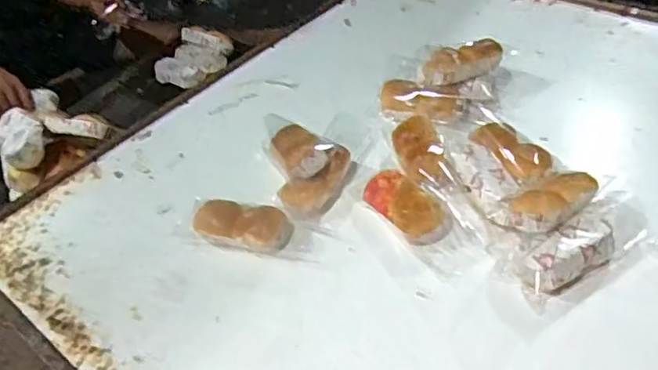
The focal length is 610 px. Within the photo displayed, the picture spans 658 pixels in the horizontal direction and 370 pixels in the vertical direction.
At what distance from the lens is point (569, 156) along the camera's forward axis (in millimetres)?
1009

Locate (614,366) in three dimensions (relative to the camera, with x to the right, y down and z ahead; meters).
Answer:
(0.331, 0.210, 0.707)

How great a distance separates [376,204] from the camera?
919mm

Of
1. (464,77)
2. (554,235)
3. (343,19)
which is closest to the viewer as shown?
(554,235)

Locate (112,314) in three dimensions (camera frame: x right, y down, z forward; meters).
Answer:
(-0.301, 0.180, 0.849)

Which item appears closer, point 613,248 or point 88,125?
point 613,248

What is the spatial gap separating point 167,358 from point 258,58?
2.289ft

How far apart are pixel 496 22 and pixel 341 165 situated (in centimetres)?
62.5

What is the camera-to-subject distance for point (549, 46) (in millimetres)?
1276

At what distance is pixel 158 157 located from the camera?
3.572 feet

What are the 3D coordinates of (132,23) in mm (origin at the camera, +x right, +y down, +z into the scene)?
(-529, -436, 1647)

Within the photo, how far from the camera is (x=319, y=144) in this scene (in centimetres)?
97.9

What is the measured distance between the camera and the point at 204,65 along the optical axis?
1586 mm

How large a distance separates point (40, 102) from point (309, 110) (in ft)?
2.024

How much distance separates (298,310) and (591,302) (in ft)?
1.231

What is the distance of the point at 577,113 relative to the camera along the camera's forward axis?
1083 mm

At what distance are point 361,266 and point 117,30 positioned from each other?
1.101 m

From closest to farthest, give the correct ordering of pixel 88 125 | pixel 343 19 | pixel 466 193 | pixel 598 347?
pixel 598 347, pixel 466 193, pixel 88 125, pixel 343 19

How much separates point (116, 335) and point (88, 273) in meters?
0.134

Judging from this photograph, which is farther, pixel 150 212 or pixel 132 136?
pixel 132 136

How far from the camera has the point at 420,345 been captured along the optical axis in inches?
30.28

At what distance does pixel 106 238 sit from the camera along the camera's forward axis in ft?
3.133

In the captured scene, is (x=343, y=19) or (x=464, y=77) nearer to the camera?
(x=464, y=77)
